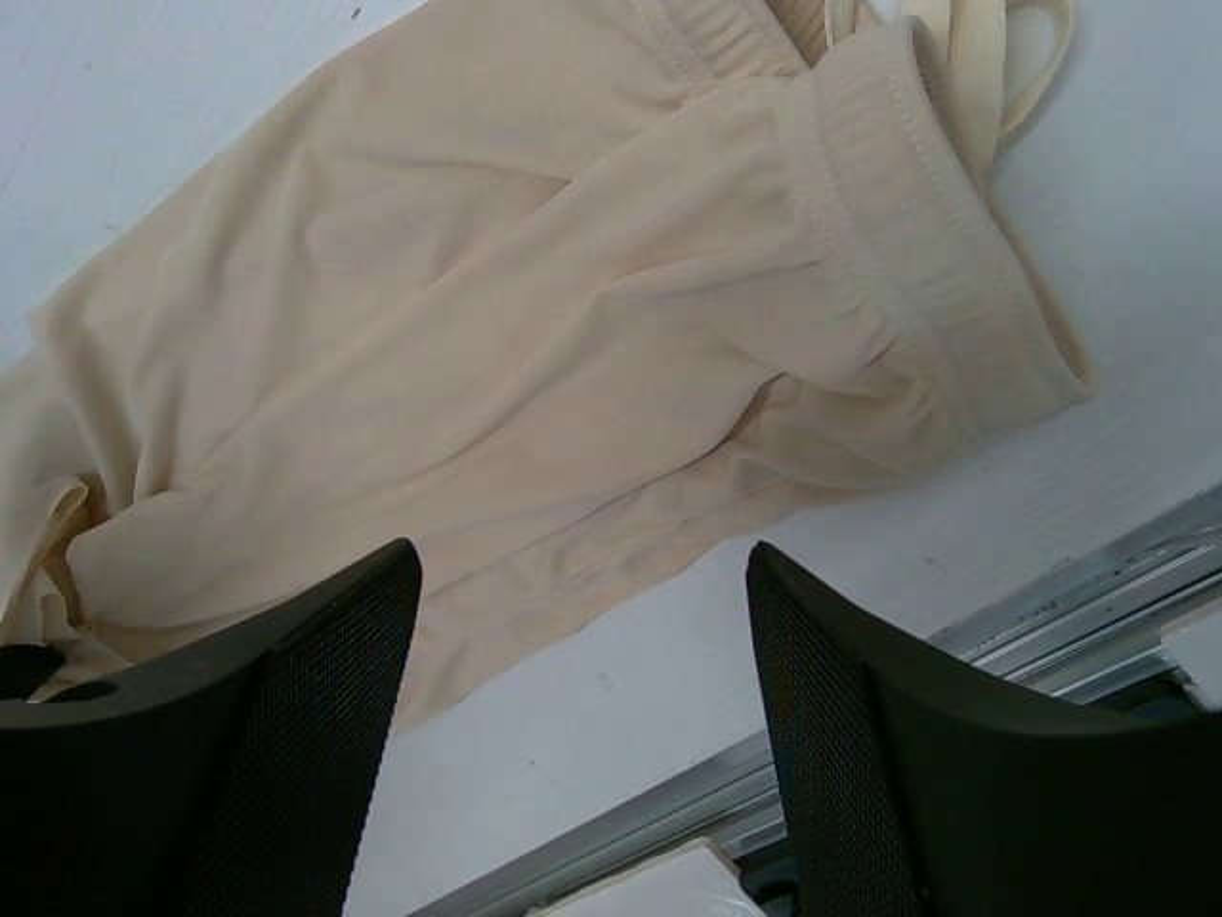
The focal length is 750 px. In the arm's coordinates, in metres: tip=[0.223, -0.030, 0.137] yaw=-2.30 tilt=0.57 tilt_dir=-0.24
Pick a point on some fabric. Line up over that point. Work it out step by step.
Fabric: at (569, 291)
Spot straight below the gripper: (690, 397)
Gap right in the image ≈ -0.046 m
Gap up in the image ≈ 0.031 m
Image right, in the arm's axes = (cos(yaw), sin(yaw)) = (cos(-2.30), sin(-2.30)) = (-0.666, -0.746)
Image up, in the arm's axes = (-sin(yaw), cos(yaw)) = (0.746, -0.666)
Move = gap right × image right + gap up × image up = -0.046 × (-0.666, -0.746) + 0.031 × (0.746, -0.666) = (0.054, 0.014) m
Goal = tip + move = (0.223, -0.030) + (0.054, 0.014) = (0.277, -0.016) m
Length of the move = √(0.054² + 0.014²) = 0.056 m
Already lined up (within 0.02 m)? 0.056 ≥ 0.02, so no
